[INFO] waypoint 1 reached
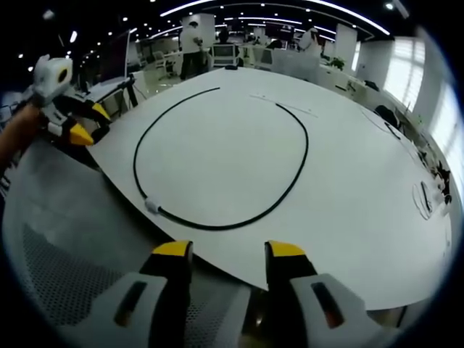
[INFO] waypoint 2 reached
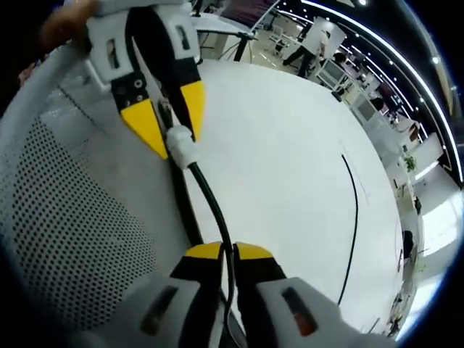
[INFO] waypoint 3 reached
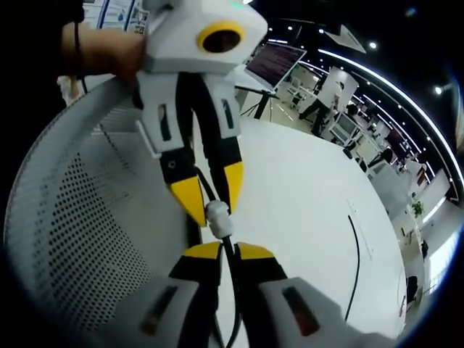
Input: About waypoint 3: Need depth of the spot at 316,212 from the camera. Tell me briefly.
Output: That's 0.386 m.
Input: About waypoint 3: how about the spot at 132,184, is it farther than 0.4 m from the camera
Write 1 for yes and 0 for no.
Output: 0
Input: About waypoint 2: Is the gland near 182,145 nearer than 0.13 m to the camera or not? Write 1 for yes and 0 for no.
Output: 1
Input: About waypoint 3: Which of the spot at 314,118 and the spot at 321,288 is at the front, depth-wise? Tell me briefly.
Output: Looks like the spot at 321,288.
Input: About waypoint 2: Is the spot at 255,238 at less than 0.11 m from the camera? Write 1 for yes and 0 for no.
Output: 0
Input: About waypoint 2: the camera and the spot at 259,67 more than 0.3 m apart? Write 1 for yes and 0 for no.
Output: 1
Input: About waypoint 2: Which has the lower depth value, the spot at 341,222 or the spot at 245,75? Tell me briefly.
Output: It looks like the spot at 341,222 is nearer.
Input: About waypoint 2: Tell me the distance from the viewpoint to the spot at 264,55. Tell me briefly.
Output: Approximately 3.184 m.
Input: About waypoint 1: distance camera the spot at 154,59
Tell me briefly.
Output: Roughly 3.656 m.
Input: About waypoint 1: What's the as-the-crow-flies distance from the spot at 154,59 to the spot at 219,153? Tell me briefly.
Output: ~5.840 m
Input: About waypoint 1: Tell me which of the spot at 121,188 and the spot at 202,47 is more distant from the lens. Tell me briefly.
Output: I think the spot at 202,47.
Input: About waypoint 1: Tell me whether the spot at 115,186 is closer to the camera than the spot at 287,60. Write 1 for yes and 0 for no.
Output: 1
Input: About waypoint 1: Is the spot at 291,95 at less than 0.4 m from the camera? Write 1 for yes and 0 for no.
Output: 0
